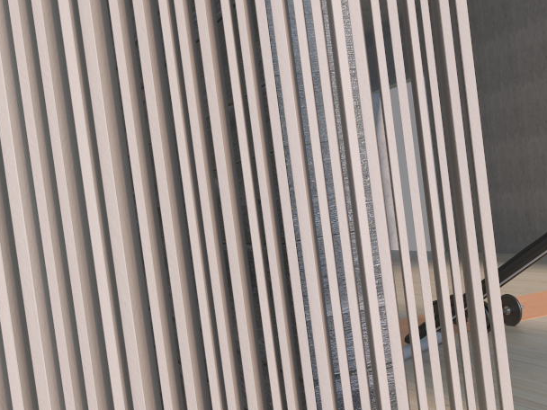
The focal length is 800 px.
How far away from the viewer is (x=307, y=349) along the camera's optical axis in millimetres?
1091

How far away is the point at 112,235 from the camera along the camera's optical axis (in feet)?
3.33

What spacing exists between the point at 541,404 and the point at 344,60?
2.05m

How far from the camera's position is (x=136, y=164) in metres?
1.02

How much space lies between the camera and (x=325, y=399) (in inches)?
43.4

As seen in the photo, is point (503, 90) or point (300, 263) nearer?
point (300, 263)

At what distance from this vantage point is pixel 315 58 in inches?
65.8

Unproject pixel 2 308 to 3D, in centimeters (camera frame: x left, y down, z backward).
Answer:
(33, 13, -96)

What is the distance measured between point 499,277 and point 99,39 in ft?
8.75

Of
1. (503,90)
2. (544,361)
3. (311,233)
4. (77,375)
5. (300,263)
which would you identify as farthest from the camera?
(503,90)

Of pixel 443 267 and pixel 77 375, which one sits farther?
pixel 443 267

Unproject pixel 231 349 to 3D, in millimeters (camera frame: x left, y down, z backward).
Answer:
(57, 196, -1076)

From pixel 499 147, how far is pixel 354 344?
7.19 meters

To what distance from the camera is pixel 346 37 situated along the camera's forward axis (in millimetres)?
1699

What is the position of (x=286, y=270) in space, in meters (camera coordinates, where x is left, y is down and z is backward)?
(-0.03, 0.14, -1.72)

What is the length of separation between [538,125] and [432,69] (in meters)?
6.59

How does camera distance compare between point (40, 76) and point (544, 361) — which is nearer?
point (40, 76)

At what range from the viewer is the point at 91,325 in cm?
101

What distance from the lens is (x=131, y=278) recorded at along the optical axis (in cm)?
103

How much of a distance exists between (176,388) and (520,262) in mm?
2524

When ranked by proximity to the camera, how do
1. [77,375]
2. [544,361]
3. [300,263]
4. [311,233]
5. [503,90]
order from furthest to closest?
[503,90]
[544,361]
[300,263]
[311,233]
[77,375]

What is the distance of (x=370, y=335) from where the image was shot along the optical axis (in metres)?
1.16

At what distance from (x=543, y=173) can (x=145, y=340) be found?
6.88 meters
